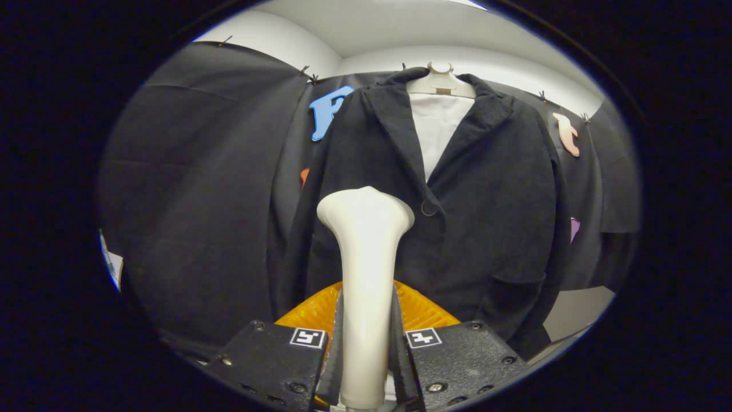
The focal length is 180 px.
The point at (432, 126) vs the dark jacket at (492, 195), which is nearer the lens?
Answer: dark jacket at (492, 195)
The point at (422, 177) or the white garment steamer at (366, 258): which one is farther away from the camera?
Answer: point at (422, 177)
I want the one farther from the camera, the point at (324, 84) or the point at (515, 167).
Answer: point at (324, 84)
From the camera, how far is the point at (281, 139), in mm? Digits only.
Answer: 789
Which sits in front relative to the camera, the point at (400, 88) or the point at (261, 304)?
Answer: point at (400, 88)
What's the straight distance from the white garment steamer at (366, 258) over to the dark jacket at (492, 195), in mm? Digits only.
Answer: 162
